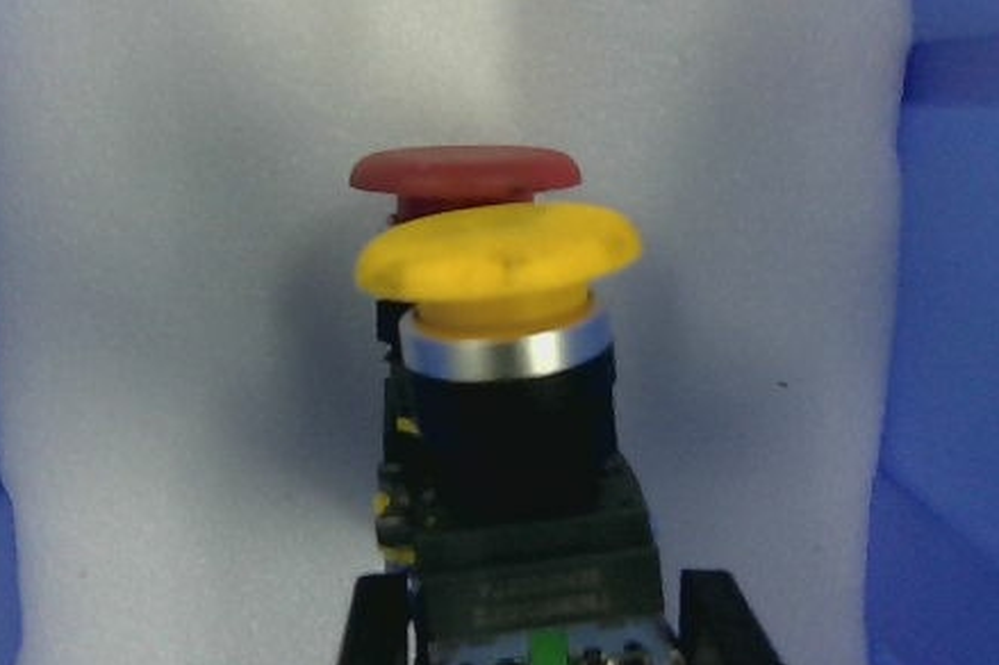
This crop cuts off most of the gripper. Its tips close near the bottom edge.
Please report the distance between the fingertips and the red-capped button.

0.073 m.

